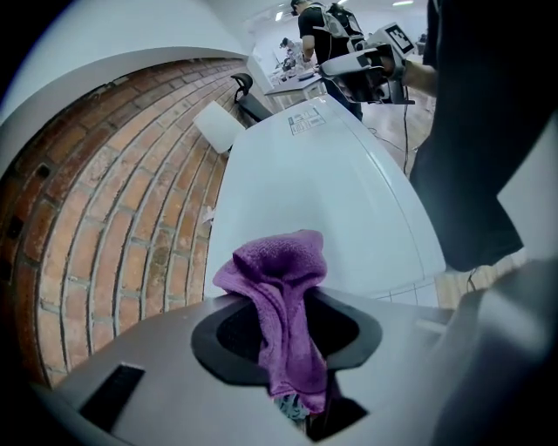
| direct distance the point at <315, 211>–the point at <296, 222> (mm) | 27 |
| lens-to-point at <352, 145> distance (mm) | 162 |
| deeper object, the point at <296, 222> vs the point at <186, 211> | point at <186, 211> |
